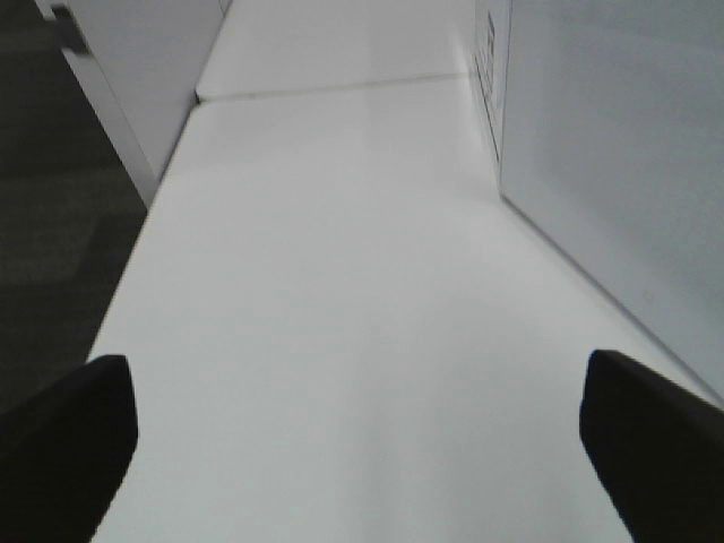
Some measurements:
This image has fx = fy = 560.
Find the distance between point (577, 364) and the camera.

It's 0.404 metres away.

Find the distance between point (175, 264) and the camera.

It's 0.530 metres away.

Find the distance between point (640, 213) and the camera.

It's 0.372 metres away.

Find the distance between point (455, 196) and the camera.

It's 0.546 metres away.

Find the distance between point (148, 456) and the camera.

It's 0.395 metres away.

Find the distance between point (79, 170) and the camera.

It's 1.863 metres away.

